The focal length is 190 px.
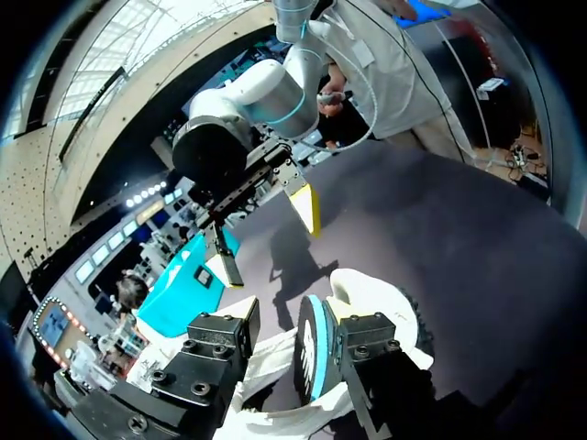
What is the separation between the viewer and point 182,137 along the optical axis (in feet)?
0.48

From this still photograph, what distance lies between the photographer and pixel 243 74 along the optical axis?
26.1cm

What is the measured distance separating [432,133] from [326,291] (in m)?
0.67

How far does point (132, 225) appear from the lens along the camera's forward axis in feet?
15.31

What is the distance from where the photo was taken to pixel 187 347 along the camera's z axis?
6.5cm

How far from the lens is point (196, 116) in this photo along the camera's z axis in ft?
0.52

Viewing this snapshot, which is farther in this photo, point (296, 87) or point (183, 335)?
point (183, 335)

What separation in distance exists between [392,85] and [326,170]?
1.376 ft

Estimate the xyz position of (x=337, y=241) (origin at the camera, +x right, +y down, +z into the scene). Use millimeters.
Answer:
(85, 32, 350)

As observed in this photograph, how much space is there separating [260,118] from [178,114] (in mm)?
6405

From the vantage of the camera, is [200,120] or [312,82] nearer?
[200,120]

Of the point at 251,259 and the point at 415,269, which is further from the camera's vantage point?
the point at 251,259

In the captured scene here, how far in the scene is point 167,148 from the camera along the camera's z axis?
16.610 ft

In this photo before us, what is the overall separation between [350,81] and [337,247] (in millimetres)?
629

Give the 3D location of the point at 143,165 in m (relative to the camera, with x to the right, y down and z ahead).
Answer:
(-4.944, -1.958, 4.860)

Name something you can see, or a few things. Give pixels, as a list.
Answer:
- insole (312,354)

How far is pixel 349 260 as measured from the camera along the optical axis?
0.29 m

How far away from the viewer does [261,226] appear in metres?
0.71
